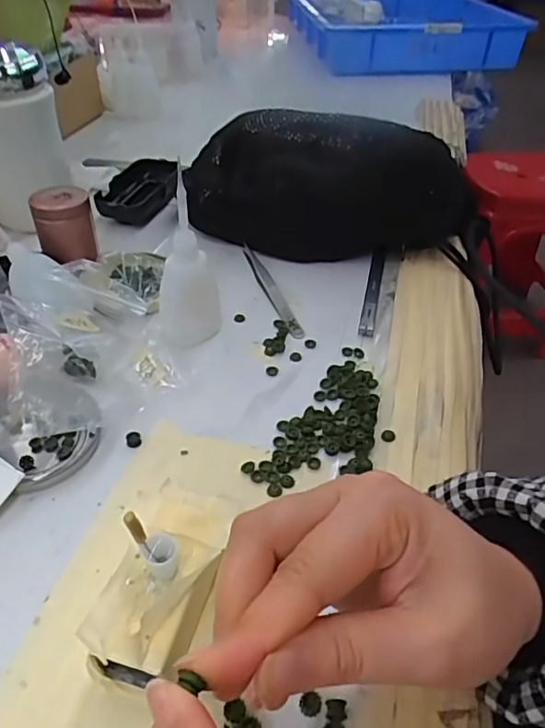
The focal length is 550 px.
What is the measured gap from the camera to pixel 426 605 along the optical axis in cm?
17.4

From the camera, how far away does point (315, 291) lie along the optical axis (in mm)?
450

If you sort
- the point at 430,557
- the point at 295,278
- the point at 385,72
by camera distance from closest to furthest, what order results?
the point at 430,557, the point at 295,278, the point at 385,72

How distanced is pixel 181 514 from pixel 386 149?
1.109ft

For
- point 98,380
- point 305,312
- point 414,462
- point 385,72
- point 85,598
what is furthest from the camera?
point 385,72

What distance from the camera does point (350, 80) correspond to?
1.019 meters

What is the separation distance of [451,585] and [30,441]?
247 millimetres

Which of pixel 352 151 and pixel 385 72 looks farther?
pixel 385 72

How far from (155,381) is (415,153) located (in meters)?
0.281

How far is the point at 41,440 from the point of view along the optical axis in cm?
32.3

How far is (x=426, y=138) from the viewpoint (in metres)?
0.438

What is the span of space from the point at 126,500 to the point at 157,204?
0.315 m

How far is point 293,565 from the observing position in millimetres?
168

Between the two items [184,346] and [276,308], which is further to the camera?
[276,308]

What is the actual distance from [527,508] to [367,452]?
0.344ft

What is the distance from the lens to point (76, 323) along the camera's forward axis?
0.361 meters

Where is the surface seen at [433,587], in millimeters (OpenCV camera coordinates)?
(52, 72, 177)

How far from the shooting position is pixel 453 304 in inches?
17.25

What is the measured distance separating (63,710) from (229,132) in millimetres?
427

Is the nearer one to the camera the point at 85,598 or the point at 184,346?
the point at 85,598

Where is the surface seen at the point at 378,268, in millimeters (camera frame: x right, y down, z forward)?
(91, -82, 472)

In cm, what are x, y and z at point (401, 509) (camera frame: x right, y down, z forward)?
(4.3, 4.8, 18.2)

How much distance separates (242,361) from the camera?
15.19 inches
